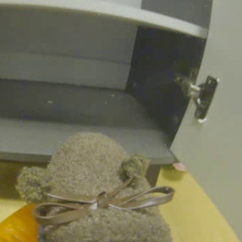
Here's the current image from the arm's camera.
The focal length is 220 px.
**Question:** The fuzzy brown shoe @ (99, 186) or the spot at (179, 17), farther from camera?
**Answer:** The more distant is the spot at (179, 17).

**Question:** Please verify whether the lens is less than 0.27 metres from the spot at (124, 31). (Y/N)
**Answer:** N.

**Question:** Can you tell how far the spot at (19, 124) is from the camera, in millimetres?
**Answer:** The camera is 294 millimetres from the spot at (19, 124).

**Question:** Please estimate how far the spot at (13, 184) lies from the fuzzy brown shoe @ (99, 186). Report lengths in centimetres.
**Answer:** roughly 29.4 centimetres

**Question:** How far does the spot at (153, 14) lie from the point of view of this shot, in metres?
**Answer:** It's 0.249 metres away.

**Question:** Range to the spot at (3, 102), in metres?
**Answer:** Approximately 0.342 metres.

